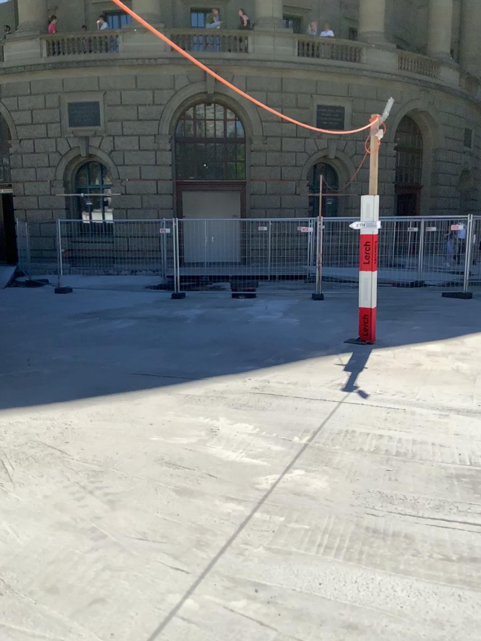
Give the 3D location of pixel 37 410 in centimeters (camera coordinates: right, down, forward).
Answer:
(-164, 74, 427)

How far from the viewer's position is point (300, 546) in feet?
8.25

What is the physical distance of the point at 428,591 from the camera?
7.18 feet

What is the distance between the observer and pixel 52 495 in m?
2.95

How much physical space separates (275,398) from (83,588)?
9.09 ft

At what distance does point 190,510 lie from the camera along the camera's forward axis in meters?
2.83

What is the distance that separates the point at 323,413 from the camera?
4.33 m

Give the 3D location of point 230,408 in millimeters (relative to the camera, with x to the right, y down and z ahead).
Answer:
(-93, 754, 4480)

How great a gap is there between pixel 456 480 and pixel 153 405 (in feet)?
7.99

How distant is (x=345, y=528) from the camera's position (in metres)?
2.67

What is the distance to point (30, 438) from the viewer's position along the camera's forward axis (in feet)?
12.3

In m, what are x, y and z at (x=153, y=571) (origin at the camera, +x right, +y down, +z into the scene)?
(-0.38, 1.09, 2.31)

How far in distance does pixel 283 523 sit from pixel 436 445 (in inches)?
58.8

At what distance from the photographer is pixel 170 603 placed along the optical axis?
83.3 inches

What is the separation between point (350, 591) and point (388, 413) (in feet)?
7.38

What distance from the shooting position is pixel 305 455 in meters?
3.54

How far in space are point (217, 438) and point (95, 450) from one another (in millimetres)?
856

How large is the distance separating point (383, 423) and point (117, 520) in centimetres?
221
